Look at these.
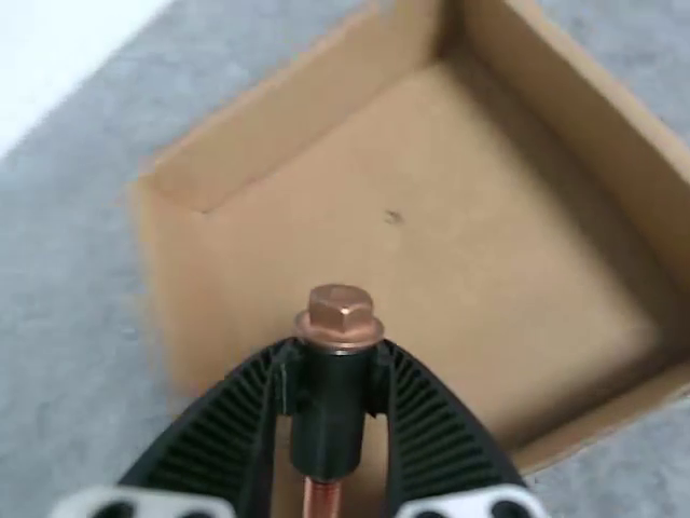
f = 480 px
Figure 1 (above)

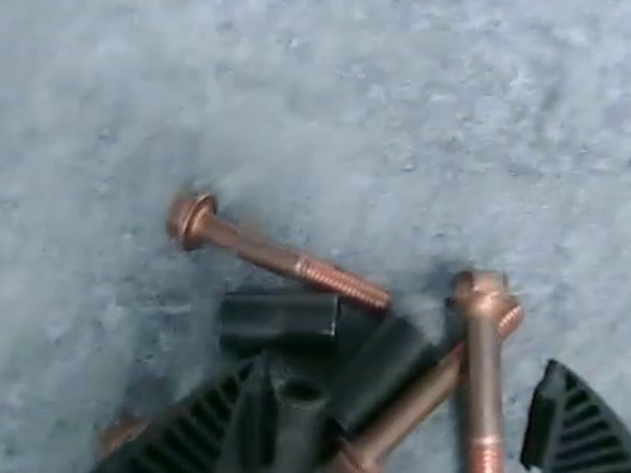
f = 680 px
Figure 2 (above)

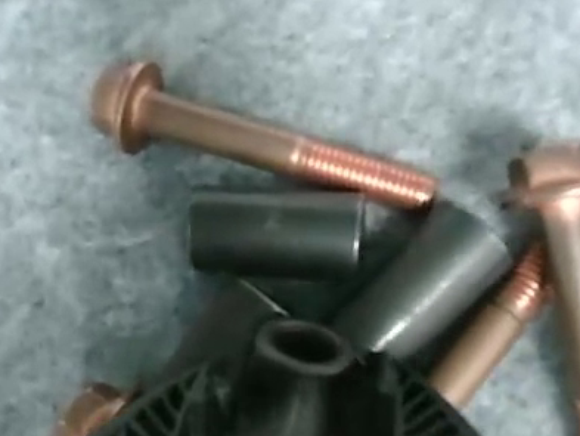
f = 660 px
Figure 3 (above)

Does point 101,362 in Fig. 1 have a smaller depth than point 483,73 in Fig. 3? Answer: nope
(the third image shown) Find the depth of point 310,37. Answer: 149 mm
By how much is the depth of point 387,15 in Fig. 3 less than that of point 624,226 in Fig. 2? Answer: 63 mm
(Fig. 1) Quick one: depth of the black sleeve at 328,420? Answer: 120 mm
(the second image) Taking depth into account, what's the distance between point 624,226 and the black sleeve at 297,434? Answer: 122 mm
